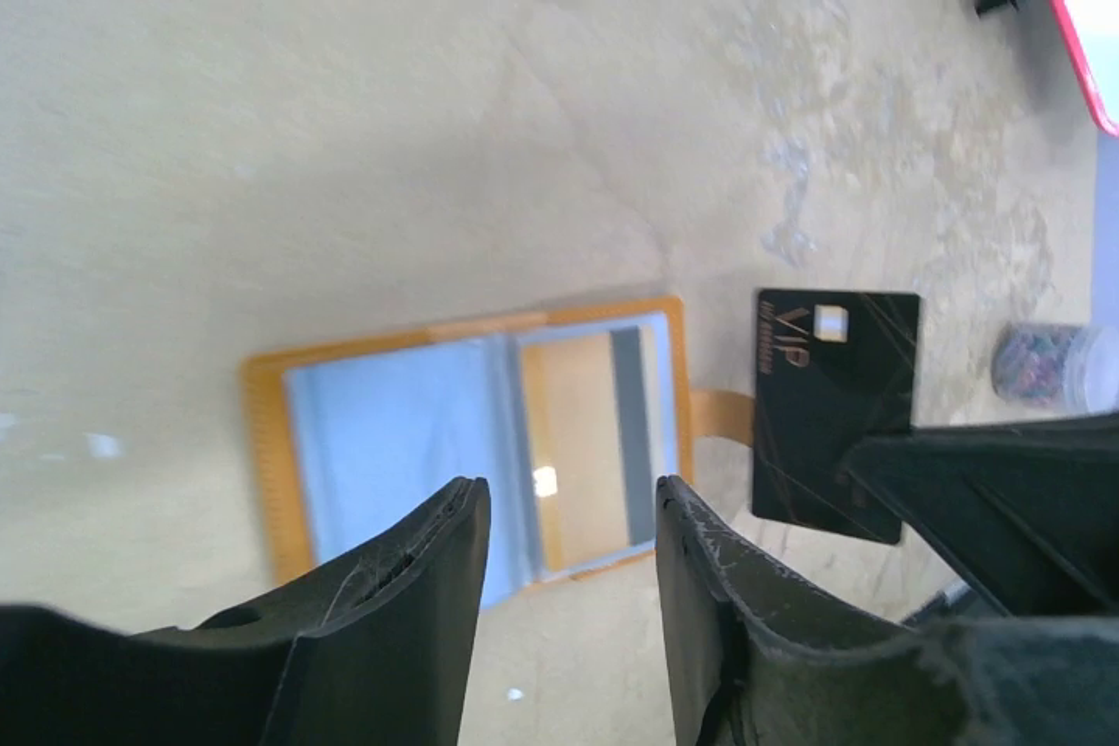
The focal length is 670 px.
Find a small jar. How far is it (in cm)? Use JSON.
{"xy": [1056, 361], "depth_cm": 41.5}
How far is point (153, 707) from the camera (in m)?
0.042
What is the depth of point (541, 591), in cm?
25.9
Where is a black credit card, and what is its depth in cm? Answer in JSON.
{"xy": [835, 412], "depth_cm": 22.2}
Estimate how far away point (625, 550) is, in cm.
27.6
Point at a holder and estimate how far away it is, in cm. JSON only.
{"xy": [571, 505], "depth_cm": 25.7}
